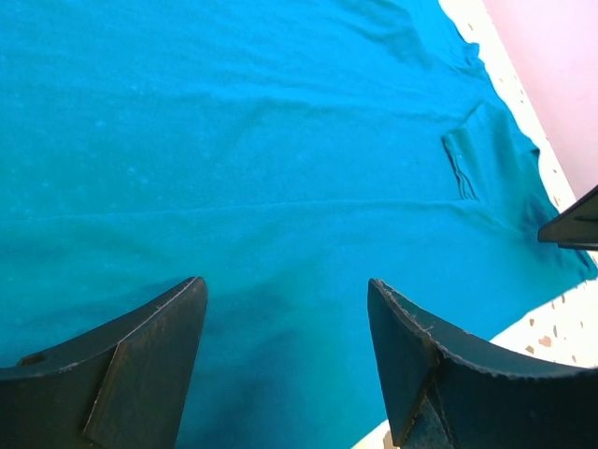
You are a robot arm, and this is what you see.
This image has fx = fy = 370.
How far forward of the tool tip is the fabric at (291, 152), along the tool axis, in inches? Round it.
4 in

